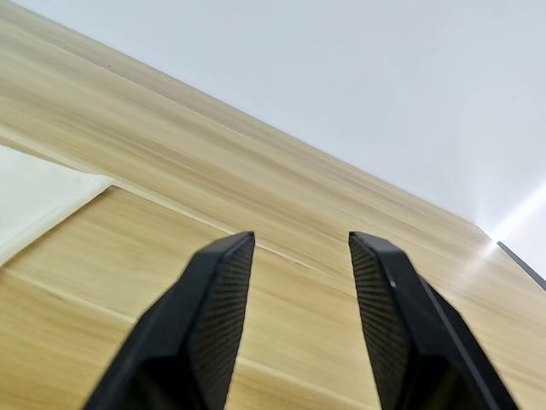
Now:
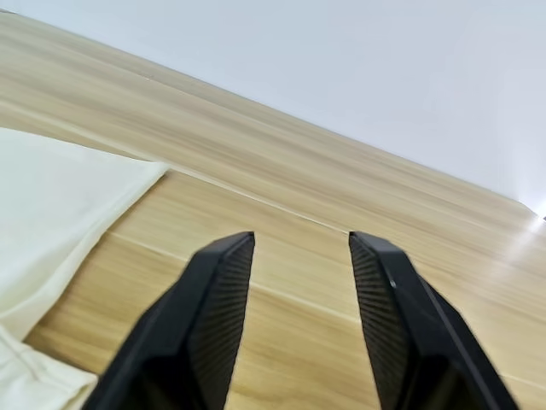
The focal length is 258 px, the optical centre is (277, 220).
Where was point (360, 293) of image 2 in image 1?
on the gripper
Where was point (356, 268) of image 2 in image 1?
on the gripper
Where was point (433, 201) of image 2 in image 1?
[395, 224]
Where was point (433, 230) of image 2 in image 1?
hidden
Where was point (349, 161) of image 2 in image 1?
[315, 179]
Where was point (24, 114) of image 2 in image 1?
out of view
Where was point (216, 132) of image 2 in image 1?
[173, 140]
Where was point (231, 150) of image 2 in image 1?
[188, 163]
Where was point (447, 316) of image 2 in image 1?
on the gripper
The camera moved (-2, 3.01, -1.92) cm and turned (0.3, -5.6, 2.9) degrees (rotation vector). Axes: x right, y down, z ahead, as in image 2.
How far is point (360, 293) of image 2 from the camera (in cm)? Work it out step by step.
In image 1: it moves with the camera, so can't triangulate
Depth: about 8.5 cm
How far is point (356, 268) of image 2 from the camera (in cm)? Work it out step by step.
In image 1: it moves with the camera, so can't triangulate
Depth: about 9.1 cm
